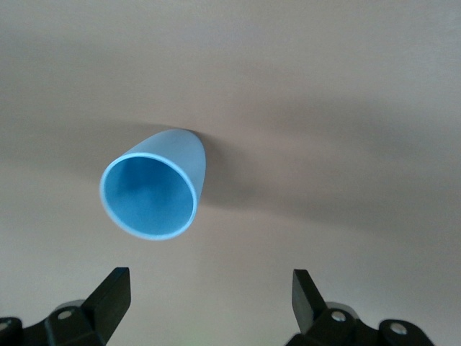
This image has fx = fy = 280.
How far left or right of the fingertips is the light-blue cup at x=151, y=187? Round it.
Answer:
left 3 inches
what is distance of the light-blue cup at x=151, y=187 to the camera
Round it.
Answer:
11 inches
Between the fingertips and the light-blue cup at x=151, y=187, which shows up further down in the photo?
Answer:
the fingertips
